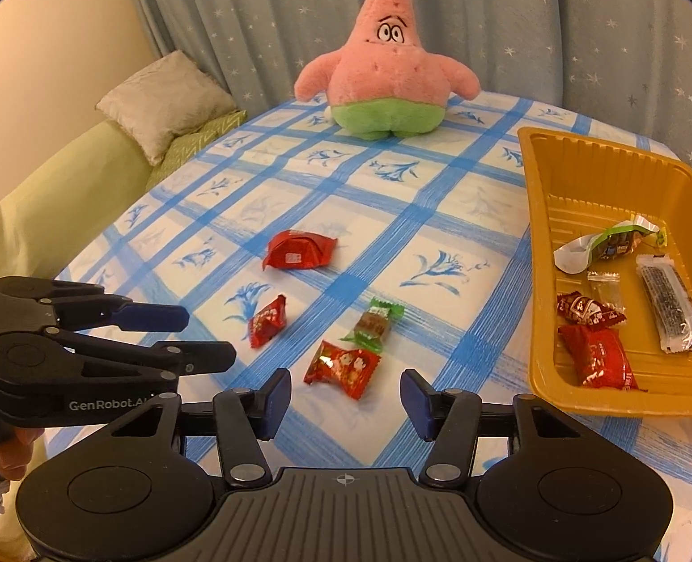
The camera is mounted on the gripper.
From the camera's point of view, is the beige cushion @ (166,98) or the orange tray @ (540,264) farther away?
the beige cushion

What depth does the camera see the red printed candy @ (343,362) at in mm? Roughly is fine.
205 mm

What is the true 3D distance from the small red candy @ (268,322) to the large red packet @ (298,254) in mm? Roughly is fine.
74 mm

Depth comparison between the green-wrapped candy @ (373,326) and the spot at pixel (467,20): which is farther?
the spot at pixel (467,20)

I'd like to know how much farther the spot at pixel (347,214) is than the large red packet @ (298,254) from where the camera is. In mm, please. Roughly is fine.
47 mm

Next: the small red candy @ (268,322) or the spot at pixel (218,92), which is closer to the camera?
the small red candy @ (268,322)

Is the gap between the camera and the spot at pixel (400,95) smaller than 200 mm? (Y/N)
N

